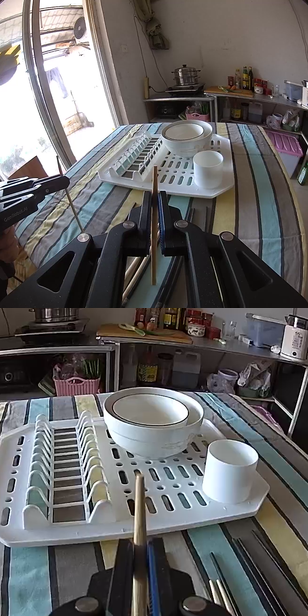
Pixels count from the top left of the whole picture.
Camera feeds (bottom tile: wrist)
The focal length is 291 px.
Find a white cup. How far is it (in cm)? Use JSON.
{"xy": [230, 471], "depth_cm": 34.1}
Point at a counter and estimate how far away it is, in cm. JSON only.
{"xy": [190, 341], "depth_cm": 121.1}
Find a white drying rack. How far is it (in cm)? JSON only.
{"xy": [30, 525], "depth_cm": 30.8}
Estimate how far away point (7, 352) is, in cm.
114.9
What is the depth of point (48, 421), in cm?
50.5
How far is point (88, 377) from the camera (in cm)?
131.4
